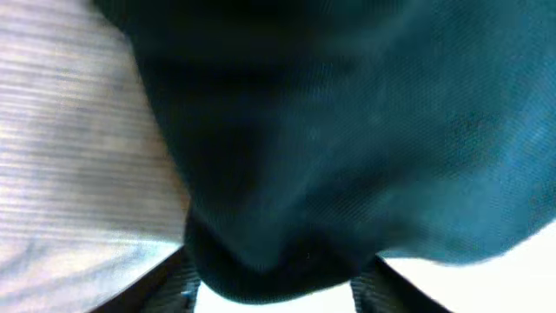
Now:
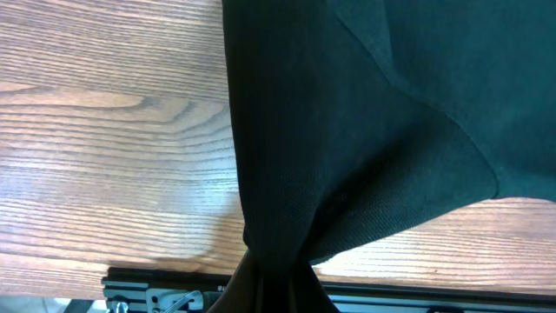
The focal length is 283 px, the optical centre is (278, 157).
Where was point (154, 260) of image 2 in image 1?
out of view
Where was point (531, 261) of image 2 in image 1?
out of view
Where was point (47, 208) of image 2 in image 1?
out of view
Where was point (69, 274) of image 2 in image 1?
out of view
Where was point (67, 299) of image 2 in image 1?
out of view
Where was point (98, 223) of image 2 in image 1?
out of view
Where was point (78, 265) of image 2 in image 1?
out of view
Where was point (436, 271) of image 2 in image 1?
out of view
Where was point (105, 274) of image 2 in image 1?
out of view
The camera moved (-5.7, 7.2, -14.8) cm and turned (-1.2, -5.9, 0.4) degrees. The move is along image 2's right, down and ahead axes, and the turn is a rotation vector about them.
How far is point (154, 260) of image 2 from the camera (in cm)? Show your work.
Match in image 1: out of view, so can't triangulate
Depth ≈ 32.0 cm
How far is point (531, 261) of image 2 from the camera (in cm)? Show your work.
Match in image 1: out of view, so can't triangulate
Depth ≈ 33.0 cm
